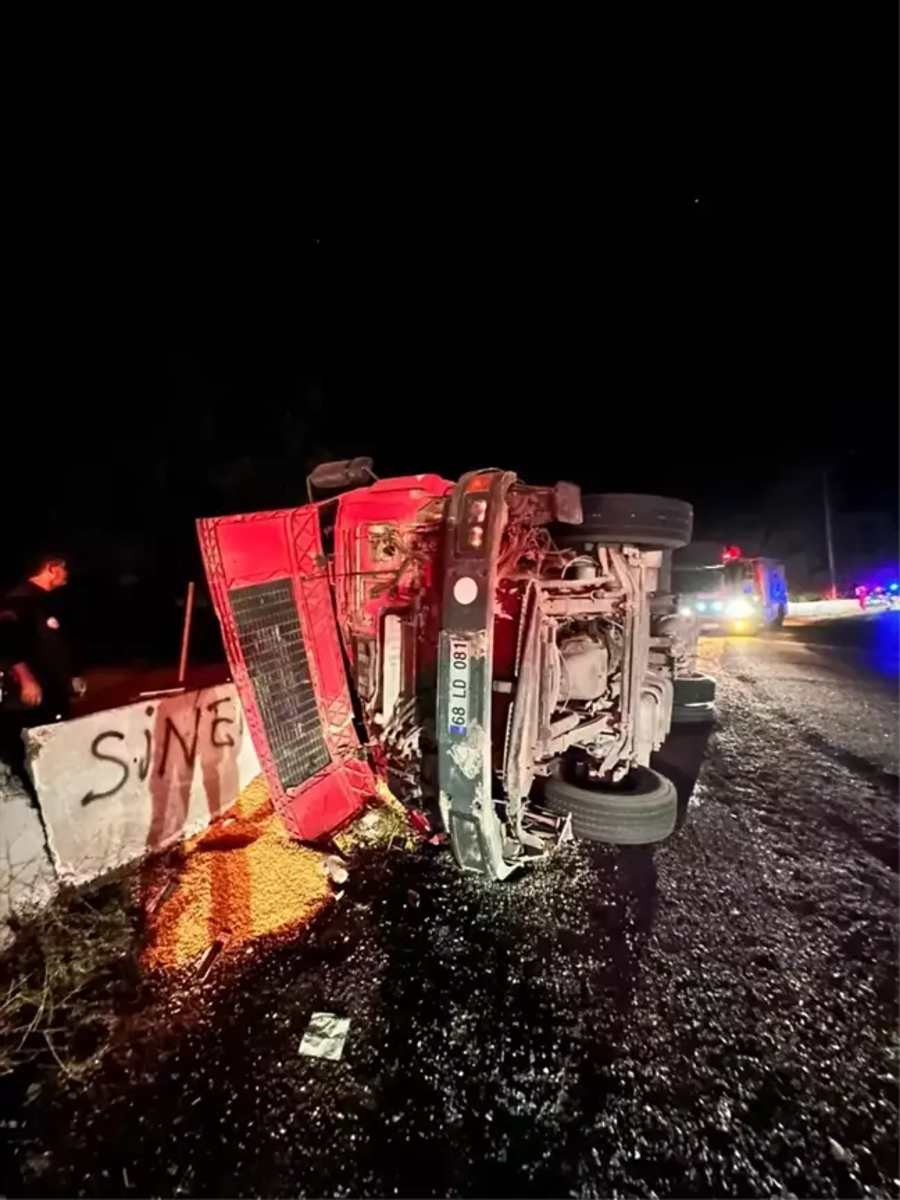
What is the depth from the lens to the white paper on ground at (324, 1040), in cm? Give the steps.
Edge pixels: (331, 1013), (318, 1059)
Actual span across the view ≈ 20.5 cm
Span in the image = √((331 - 318)² + (1059 - 1013)²) = 48 px
Focal length ≈ 560 px
Distance = focal length × actual span / span in the image = 560 × 20.5 / 48 = 239.2 cm
